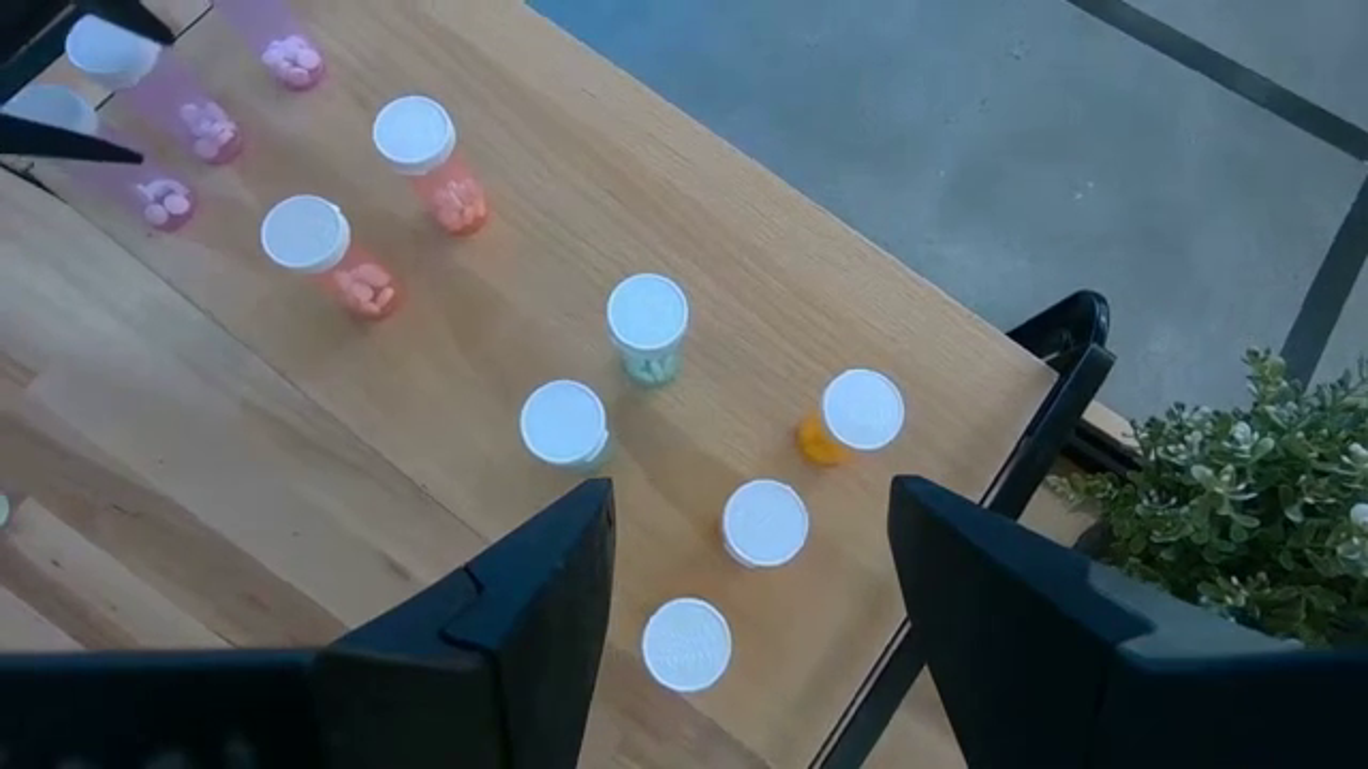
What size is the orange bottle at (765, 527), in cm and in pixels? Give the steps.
Real span ~ 2.7 cm
Edges: (765, 479), (765, 567)
Span in the image = 567 - 479 = 88 px
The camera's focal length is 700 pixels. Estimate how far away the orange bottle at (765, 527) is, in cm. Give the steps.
Distance from the camera = focal length * real span / span in the image = 700 * 2.7 / 88 = 21.5 cm
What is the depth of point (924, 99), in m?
1.468
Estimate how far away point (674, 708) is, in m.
0.391
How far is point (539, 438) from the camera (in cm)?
21.5
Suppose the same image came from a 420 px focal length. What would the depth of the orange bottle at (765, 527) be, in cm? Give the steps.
Distance from the camera = focal length * real span / span in the image = 420 * 2.7 / 88 = 12.9 cm
